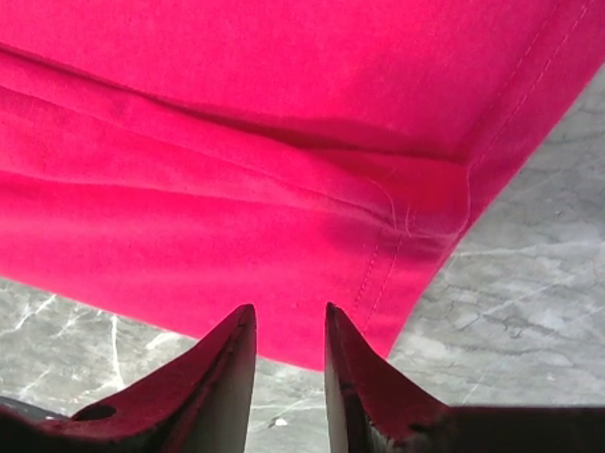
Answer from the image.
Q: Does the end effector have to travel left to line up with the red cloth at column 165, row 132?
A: Yes.
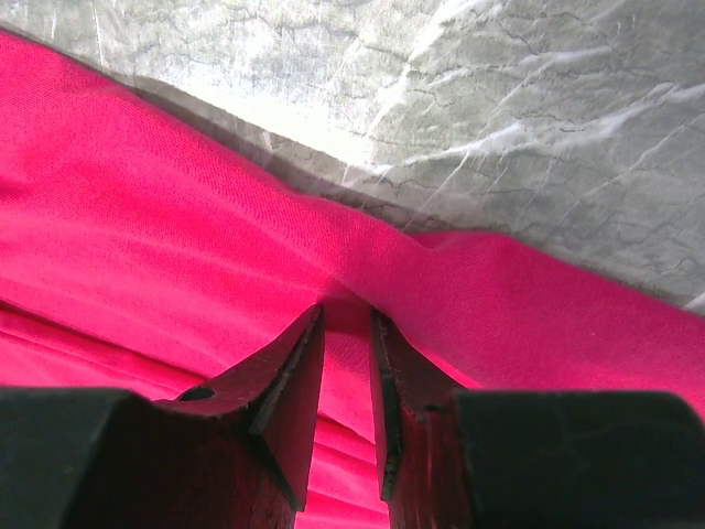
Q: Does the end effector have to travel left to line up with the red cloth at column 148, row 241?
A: Yes.
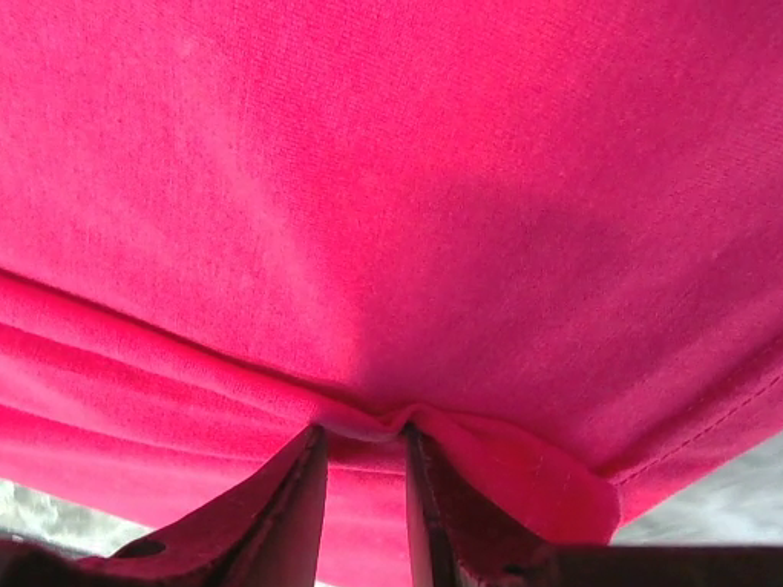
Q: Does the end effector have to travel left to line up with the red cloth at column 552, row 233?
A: No.
